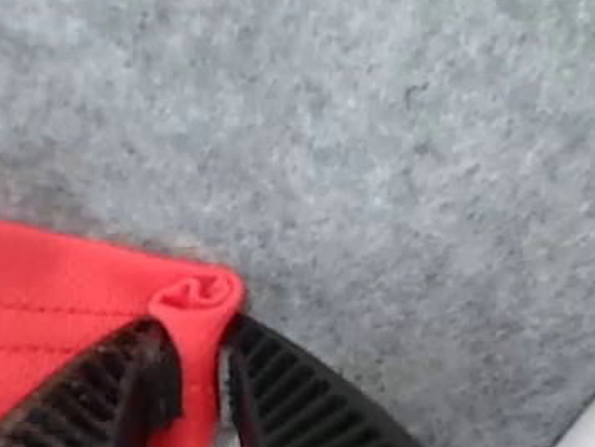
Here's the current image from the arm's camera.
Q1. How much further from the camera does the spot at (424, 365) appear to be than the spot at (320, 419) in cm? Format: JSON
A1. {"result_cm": 2.5}

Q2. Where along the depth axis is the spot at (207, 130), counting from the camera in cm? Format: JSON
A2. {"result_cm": 11.0}

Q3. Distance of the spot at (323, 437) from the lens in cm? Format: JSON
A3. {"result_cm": 9.8}

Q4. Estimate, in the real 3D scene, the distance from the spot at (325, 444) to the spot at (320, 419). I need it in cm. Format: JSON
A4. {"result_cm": 0.5}

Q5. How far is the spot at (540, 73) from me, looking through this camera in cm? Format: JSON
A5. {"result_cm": 11.5}

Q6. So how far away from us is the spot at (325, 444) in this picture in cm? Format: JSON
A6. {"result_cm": 9.7}

